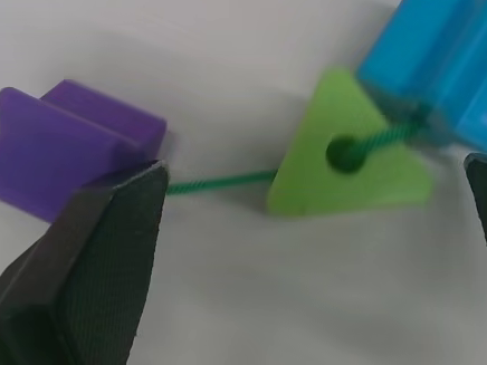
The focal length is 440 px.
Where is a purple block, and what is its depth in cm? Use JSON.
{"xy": [75, 135], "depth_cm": 9.5}
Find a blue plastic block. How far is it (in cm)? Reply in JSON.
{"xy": [458, 60], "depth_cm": 8.9}
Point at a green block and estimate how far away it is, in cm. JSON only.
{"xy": [308, 188], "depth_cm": 9.5}
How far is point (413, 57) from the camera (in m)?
0.096
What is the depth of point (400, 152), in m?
0.097
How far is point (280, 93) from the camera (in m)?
0.120
